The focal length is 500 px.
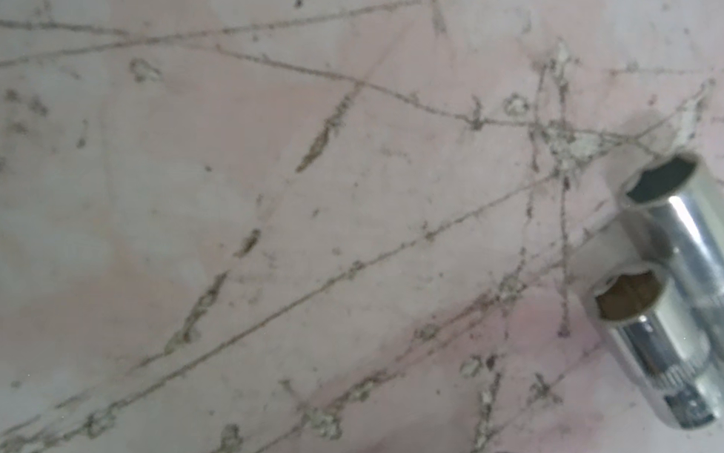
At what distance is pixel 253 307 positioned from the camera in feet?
0.32

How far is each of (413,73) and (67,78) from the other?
0.06 metres

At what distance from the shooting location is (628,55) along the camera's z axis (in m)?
0.09

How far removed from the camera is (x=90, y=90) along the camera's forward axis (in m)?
0.09

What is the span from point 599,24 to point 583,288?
0.167 ft

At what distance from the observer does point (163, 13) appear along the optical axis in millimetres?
87

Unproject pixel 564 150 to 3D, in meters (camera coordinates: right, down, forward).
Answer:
(0.041, -0.015, 0.096)

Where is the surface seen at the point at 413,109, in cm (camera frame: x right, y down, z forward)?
(1.0, -2.1, 9.2)

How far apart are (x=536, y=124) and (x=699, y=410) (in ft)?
0.20

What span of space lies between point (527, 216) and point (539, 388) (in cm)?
3.6

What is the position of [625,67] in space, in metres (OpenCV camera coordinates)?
(0.053, -0.030, 0.094)

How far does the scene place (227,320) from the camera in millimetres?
97

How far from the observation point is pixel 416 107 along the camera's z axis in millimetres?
92

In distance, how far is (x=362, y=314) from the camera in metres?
0.10

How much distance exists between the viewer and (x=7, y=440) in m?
0.10

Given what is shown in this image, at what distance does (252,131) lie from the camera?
0.09 meters

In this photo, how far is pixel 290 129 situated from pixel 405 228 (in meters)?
0.03

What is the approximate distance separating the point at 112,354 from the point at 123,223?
2.3 centimetres
